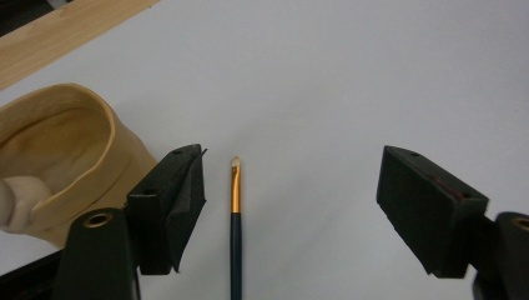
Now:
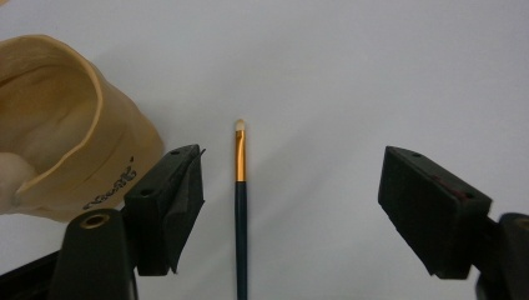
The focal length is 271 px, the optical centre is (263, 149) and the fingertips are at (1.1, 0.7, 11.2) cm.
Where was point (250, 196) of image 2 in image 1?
[245, 228]
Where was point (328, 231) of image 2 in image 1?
[323, 262]
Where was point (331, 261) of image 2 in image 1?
[326, 293]
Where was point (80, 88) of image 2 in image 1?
[96, 130]
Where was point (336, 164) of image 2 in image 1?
[328, 198]
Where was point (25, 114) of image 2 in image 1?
[47, 152]
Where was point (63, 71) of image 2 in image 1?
[84, 115]
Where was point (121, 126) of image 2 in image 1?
[128, 155]
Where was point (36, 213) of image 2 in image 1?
[43, 235]
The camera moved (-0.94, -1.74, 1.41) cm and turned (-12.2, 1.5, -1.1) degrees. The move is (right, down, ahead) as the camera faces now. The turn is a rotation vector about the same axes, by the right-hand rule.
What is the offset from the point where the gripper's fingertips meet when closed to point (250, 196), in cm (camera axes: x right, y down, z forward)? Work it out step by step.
In image 1: (245, 228)
Lens distortion: small
Without the rotation = (245, 228) rotated by (12.2, -1.5, 1.1) degrees = (238, 168)
Disparity in y = 168 - 196 = -28 px
Pixels from centre = 168 - 149 = 19 px
Depth = (focal length * move down - pixels from centre * move ahead) / disparity = (271 * (-1.74) - 19 * 1.41) / (-28) = (-471.54 - 26.79) / (-28) = -498.33 / (-28) = 17.8 cm
Right of the camera = (x - centre x) * depth / focal length = (250 - 263) * 17.8 / 271 = -0.9 cm
Down from the camera = (y - centre y) * depth / focal length = (196 - 149) * 17.8 / 271 = 3.1 cm
Offset = (right, down, depth) - fingertips = (-0.9, 3.1, 17.8) - (1.1, 0.7, 11.2) = (-2.0, 2.4, 6.6) cm
Between the fingers? no
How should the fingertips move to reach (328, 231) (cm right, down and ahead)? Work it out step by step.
In image 1: (323, 262)
Lens distortion: small
Without the rotation = (323, 262) rotated by (12.2, -1.5, 1.1) degrees = (311, 199)
Disparity in y = 199 - 231 = -32 px
Pixels from centre = 199 - 149 = 50 px
Depth = (focal length * move down - pixels from centre * move ahead) / disparity = (271 * (-1.74) - 50 * 1.41) / (-32) = (-471.54 - 70.5) / (-32) = -542.04 / (-32) = 16.9 cm
Right of the camera = (x - centre x) * depth / focal length = (328 - 263) * 16.9 / 271 = 4.1 cm
Down from the camera = (y - centre y) * depth / focal length = (231 - 149) * 16.9 / 271 = 5.1 cm
Offset = (right, down, depth) - fingertips = (4.1, 5.1, 16.9) - (1.1, 0.7, 11.2) = (3.0, 4.4, 5.7) cm
Between the fingers? no
